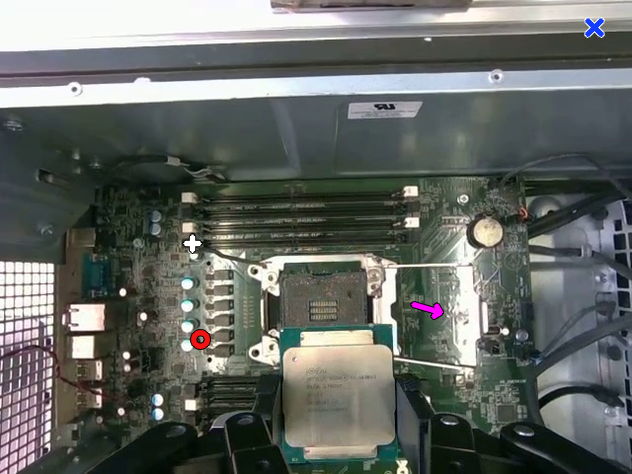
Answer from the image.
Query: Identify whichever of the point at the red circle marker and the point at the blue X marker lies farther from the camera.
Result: the point at the red circle marker
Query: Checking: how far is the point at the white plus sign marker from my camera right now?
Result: 25.7 centimeters
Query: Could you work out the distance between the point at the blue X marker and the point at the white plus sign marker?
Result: 22.7 centimeters
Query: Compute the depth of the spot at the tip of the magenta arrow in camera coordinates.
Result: 26.7 centimeters
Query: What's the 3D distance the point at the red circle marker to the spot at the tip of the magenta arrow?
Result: 16.6 centimeters
